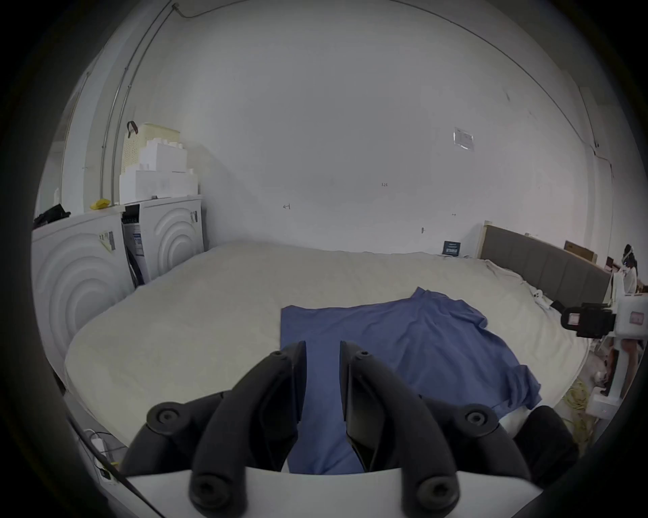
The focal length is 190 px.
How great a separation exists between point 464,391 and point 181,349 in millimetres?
640

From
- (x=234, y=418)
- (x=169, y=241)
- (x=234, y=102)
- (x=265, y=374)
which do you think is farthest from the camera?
(x=234, y=102)

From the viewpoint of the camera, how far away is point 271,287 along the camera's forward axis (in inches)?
26.36

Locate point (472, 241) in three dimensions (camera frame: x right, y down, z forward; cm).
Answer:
(126.6, -15.1, 132.0)

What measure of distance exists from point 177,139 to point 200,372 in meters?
1.446

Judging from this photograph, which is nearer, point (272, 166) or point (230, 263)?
point (230, 263)

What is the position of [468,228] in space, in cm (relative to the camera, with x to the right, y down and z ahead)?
(119.6, -25.8, 128.6)

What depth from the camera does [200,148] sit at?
3.567 ft

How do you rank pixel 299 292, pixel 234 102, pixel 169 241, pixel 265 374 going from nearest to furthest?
pixel 265 374
pixel 299 292
pixel 169 241
pixel 234 102

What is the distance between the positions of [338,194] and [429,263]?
736 mm

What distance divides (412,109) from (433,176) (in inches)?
21.01

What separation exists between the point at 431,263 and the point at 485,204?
88.7 cm

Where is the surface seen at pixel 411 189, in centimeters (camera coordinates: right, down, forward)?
(61.6, -49.7, 120.8)

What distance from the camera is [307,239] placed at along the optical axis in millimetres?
1313

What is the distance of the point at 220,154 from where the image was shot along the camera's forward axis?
111.8 cm

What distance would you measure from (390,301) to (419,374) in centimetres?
30.0

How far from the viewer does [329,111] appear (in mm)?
1043

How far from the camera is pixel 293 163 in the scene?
116.0 centimetres

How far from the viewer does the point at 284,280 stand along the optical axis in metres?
0.733

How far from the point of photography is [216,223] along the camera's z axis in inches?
50.00

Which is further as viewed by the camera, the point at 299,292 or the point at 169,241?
the point at 169,241

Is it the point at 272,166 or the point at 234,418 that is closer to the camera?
the point at 234,418

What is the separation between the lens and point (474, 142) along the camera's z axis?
1.055 metres
